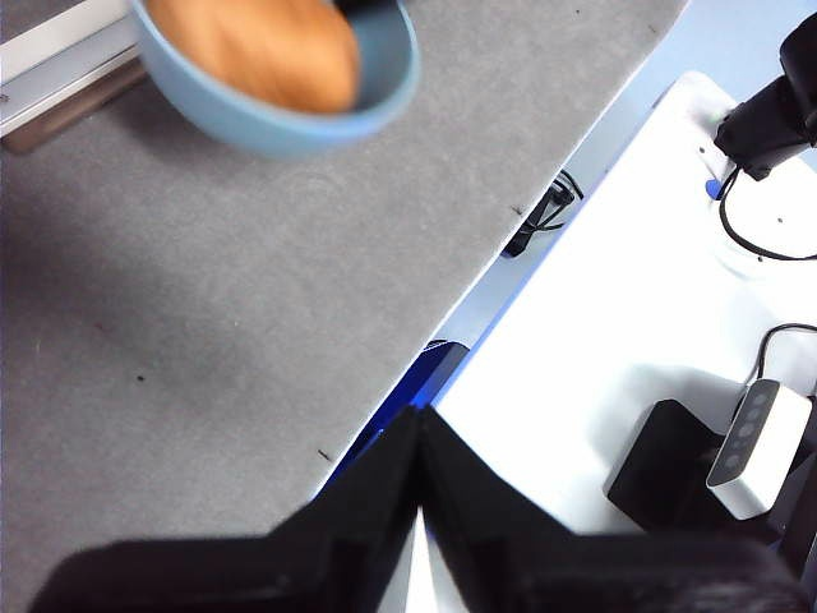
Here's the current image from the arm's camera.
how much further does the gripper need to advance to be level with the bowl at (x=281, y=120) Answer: In the gripper's forward direction, the gap from the tips to the bowl at (x=281, y=120) measures 15.2 cm.
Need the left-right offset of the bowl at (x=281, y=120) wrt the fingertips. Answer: Laterally, the bowl at (x=281, y=120) lies away from the gripper tips by 5.8 cm left.
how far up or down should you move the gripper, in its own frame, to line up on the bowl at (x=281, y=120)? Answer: In the eye-in-hand camera, the up/down gap between the gripper's aim and the bowl at (x=281, y=120) is 5.9 cm up.
